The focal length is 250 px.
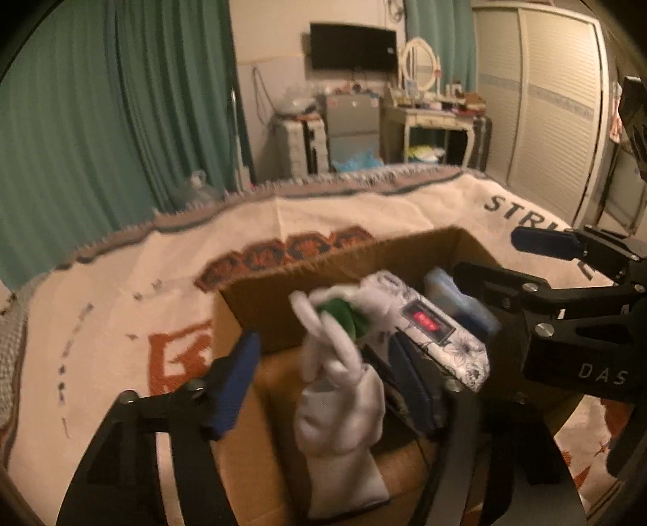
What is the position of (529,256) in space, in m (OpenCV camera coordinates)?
(0.265, -0.019, 0.233)

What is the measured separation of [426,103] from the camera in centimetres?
148.1

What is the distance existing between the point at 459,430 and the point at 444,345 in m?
0.095

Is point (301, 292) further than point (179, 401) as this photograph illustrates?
Yes

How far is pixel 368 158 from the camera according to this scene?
1.389 meters

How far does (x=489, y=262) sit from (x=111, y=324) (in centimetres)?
41.7

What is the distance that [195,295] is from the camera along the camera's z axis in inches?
11.59

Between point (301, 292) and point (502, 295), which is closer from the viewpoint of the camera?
point (502, 295)

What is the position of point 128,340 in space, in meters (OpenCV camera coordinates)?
(-0.226, 0.081, 0.219)

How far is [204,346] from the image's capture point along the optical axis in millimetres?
238

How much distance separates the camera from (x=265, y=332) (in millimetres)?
208

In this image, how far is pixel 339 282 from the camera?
196mm

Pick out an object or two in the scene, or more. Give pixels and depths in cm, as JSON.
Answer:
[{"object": "light blue soft pack", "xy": [465, 304], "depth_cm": 16.4}, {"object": "floral tissue pack", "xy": [429, 324], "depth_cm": 15.3}, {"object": "open cardboard box", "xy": [336, 259], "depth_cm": 18.4}]

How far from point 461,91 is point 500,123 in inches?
19.02

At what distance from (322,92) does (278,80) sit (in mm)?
385

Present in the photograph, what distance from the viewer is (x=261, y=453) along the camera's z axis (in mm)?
124

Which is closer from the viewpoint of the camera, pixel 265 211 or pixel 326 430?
pixel 326 430

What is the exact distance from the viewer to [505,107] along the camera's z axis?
56.01 inches
